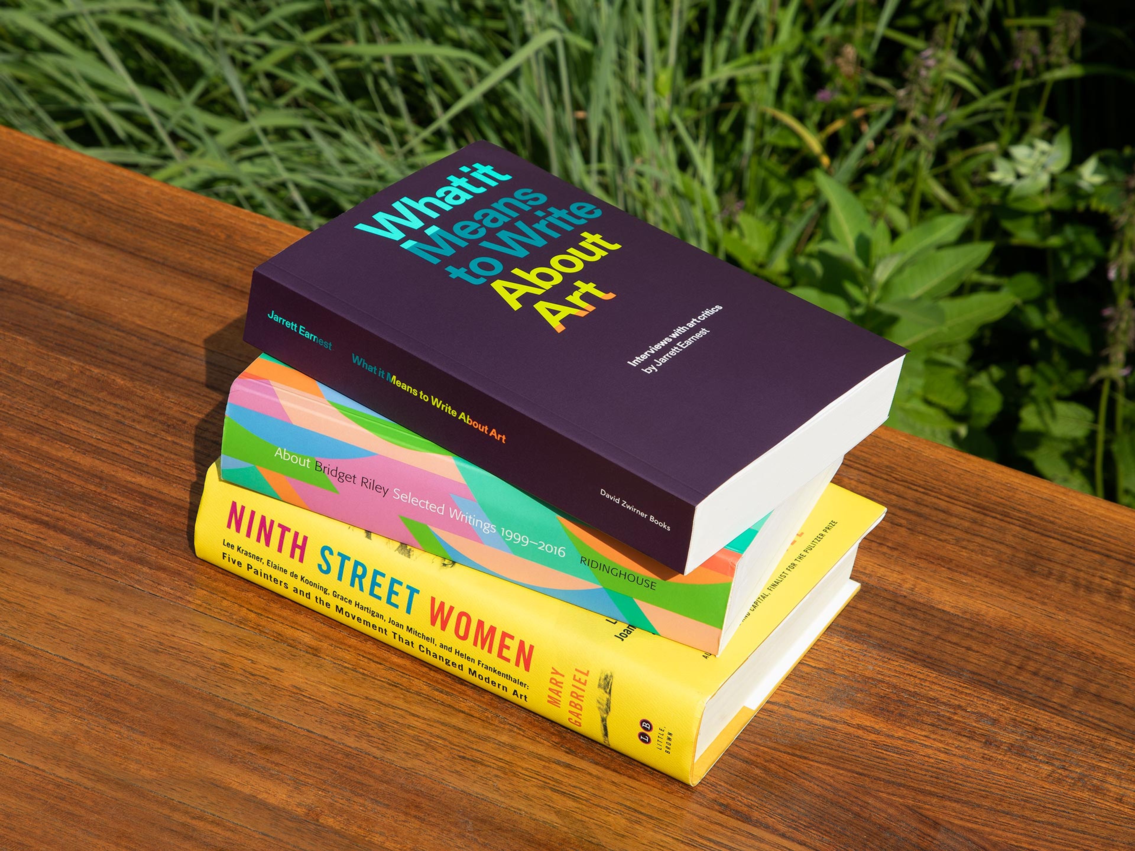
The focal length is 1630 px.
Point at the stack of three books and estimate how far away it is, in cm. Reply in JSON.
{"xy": [554, 455], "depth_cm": 56.2}
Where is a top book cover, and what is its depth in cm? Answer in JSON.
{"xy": [572, 351], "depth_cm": 58.8}
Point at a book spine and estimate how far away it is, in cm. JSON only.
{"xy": [461, 507], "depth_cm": 59.4}
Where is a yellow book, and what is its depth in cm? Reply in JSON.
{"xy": [541, 629], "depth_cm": 58.8}
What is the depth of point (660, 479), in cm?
54.2
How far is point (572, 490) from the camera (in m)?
0.564
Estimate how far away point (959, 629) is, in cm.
65.5
